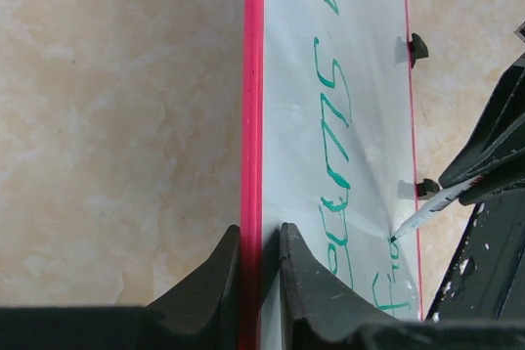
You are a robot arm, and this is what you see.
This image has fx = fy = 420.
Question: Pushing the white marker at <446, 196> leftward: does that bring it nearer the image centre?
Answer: yes

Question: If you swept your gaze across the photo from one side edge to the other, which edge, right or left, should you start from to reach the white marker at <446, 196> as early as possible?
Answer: right

